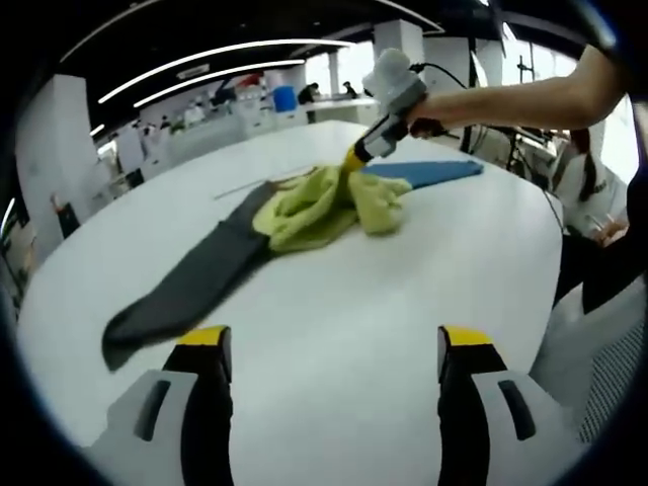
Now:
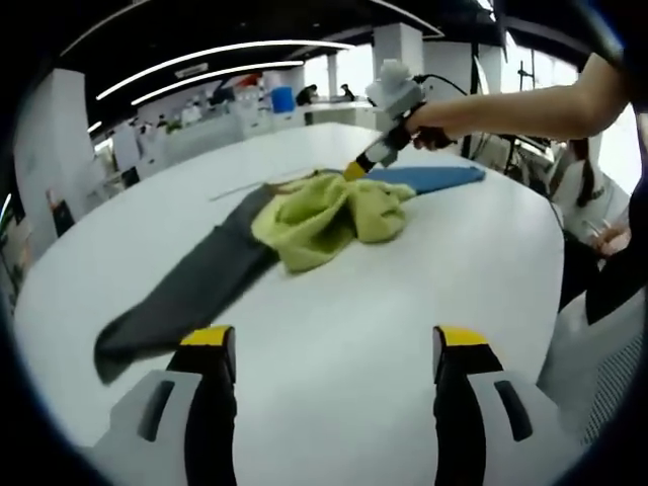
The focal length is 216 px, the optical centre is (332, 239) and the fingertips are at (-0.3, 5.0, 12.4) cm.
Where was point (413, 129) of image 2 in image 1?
[411, 120]
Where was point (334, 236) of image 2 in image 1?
[334, 230]
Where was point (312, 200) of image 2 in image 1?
[309, 194]
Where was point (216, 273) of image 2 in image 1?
[220, 265]
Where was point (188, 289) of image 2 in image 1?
[194, 280]
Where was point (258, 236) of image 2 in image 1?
[259, 229]
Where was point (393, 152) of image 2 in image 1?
[392, 145]
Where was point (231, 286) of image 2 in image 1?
[234, 276]
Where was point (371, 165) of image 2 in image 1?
[369, 158]
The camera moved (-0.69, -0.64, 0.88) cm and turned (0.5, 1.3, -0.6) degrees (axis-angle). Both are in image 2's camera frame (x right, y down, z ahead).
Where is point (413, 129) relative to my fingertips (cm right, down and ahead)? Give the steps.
Match in image 1: (411, 120)
Lens distortion: too large to triangulate
Estimated depth: about 24.2 cm
Right of the camera: about 10.6 cm
Down from the camera: about -14.5 cm
From the fingertips = (right, down, depth) - fingertips = (10.6, -14.5, 24.2) - (-0.3, 5.0, 12.4) = (10.9, -19.5, 11.8) cm
Is that point where the fingertips would close? no
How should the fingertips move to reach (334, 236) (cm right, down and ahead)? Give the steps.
Match in image 1: (334, 230)
Lens distortion: small
Without the rotation = (334, 230) rotated by (-0.5, -1.3, 0.6) degrees = (329, 232)
Shift in x = 329 - 334 = -5 px, too small to triangulate
Estimated depth: about 27.7 cm
Right of the camera = (x - centre x) * depth / focal length = (334 - 332) * 27.7 / 216 = 0.3 cm
Down from the camera = (y - centre y) * depth / focal length = (236 - 239) * 27.7 / 216 = -0.4 cm
From the fingertips = (right, down, depth) - fingertips = (0.3, -0.4, 27.7) - (-0.3, 5.0, 12.4) = (0.6, -5.4, 15.3) cm
Is that point where the fingertips would close? no
